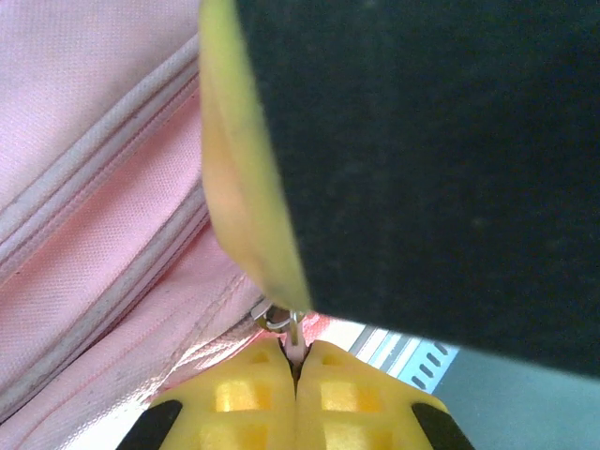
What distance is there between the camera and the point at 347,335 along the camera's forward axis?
257 millimetres

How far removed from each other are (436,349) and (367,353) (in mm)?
66

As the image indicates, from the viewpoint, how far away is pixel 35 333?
11.9 centimetres

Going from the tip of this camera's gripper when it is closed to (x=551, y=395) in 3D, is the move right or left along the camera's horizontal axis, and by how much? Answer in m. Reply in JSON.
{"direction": "right", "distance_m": 0.250}

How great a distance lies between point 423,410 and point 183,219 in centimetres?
10.8

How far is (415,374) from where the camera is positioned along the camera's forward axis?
284mm

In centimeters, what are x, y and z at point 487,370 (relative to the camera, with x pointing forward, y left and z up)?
(31.8, -16.9, -12.4)

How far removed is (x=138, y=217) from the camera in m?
0.134

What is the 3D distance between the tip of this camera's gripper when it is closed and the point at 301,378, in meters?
0.022

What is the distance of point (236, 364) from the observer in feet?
0.258

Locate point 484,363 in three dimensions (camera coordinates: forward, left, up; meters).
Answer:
(0.315, -0.164, -0.117)

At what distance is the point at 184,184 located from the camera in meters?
0.141

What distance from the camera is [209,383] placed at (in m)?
0.070

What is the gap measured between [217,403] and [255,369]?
0.41 inches

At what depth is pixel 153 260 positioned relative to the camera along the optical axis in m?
0.138

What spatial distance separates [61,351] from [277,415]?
0.332 ft

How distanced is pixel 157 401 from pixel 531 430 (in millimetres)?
407

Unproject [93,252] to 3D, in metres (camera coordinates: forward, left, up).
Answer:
(0.127, 0.070, -0.009)

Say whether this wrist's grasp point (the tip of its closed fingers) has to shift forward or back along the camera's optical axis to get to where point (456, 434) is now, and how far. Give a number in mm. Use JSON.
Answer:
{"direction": "back", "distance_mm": 38}

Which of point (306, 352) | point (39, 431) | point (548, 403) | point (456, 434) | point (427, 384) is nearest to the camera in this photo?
point (456, 434)

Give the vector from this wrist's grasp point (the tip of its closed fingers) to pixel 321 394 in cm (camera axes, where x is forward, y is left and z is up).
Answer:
(-2.5, -0.4, 0.3)

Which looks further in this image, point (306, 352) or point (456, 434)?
point (306, 352)

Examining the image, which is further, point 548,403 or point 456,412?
point 548,403

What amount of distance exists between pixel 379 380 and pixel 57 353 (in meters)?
0.112

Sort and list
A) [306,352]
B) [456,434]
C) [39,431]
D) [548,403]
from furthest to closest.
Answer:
[548,403] > [39,431] > [306,352] > [456,434]

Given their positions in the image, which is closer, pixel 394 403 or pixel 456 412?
pixel 394 403

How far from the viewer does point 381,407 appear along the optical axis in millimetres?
66
